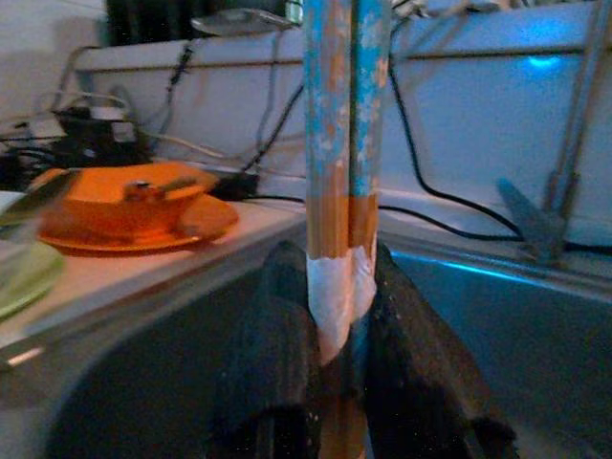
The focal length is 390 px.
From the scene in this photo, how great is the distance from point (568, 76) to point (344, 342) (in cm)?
40.5

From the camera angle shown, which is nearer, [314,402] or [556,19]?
[314,402]

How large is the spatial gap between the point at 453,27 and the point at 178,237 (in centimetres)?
36.4

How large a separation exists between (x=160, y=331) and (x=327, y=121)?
0.270m

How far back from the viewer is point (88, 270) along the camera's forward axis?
351mm

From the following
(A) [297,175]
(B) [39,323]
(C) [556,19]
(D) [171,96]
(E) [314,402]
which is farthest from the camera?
(D) [171,96]

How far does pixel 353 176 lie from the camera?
6.8 cm

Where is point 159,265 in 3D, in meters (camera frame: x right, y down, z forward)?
(-0.141, 0.039, 0.369)

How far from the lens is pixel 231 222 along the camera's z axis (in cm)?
43.5

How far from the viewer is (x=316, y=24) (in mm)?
62

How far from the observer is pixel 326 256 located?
0.067 metres

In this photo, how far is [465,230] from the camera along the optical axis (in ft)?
1.455

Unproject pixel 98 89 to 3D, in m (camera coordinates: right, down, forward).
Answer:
(-0.438, -0.289, 0.806)

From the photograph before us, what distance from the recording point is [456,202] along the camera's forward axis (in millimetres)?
416

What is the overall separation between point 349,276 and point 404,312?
0.037ft

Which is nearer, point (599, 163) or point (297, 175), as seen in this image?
point (599, 163)

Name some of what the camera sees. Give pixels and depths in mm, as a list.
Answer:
- chopsticks [335, 192]: 66 mm

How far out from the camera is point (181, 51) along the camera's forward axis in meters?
0.611
